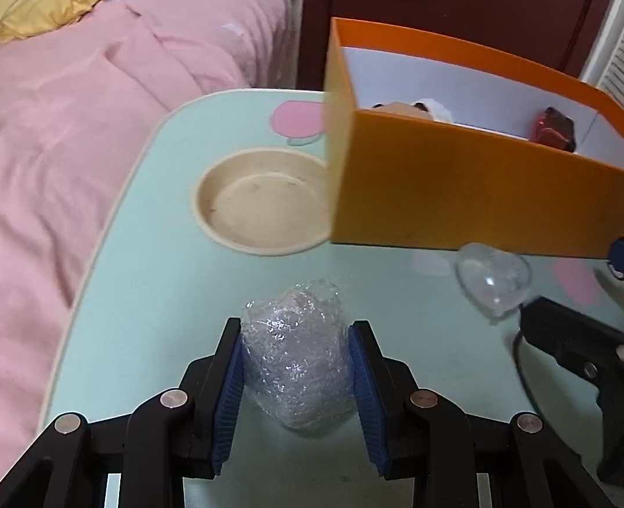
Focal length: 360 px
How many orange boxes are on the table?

There is one orange box.

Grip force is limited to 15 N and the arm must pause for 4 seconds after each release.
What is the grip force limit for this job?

The grip force limit is 15 N.

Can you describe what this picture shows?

A black gripper with blue pads holds a clear, crinkly plastic bundle above a pale green table with an orange box and a shallow beige dish, beside a pink-covered bed.

How much distance separates the camera from the point at (356, 295)? (in cm)

14.6 centimeters.

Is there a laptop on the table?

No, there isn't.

